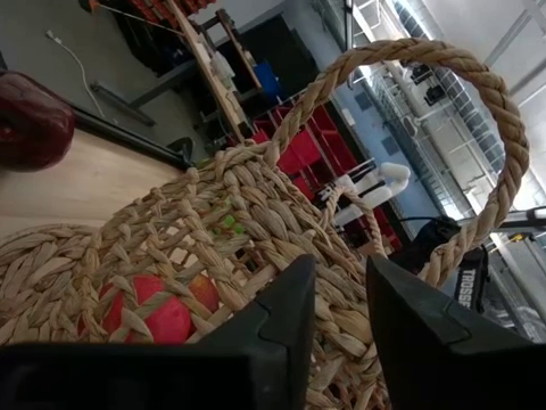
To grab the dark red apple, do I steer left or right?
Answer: left
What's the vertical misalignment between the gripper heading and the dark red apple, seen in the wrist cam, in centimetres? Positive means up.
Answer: +2.5
